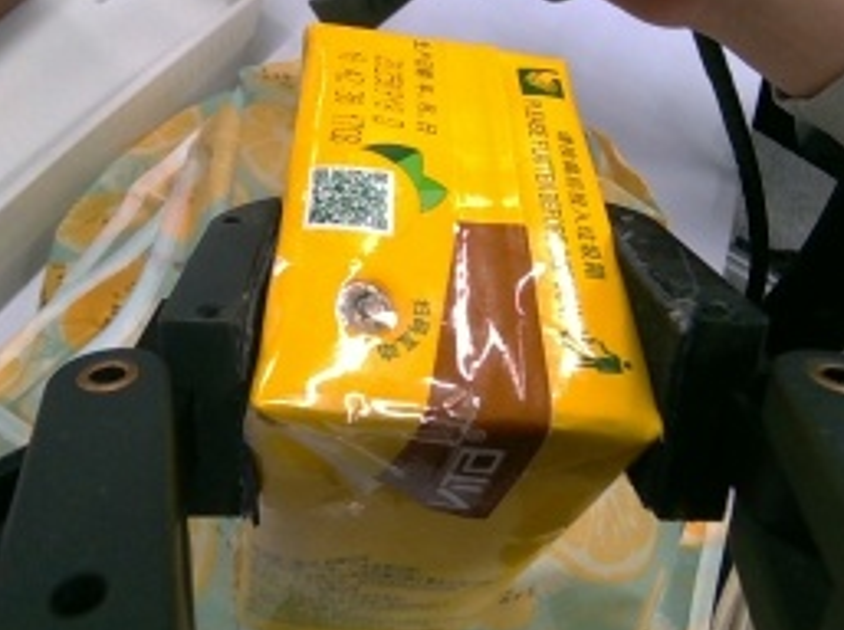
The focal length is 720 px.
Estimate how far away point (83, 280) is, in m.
0.236
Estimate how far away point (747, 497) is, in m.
0.075
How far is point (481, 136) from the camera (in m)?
0.100
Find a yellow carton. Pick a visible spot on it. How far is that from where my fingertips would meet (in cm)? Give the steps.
Where the fingertips would meet: pixel (417, 259), depth ~ 11.2 cm
Yellow carton: pixel (454, 418), depth ~ 7.3 cm
Ahead = object depth - fingertip depth = 7.3 - 11.2 = -3.9 cm
Right of the fingertips ~ 0.0 cm
Down from the fingertips ~ 1.6 cm
Straight-line distance = sqrt(ahead**2 + right**2 + down**2) = sqrt((-3.9)**2 + 0.0**2 + 1.6**2) = 4.2 cm
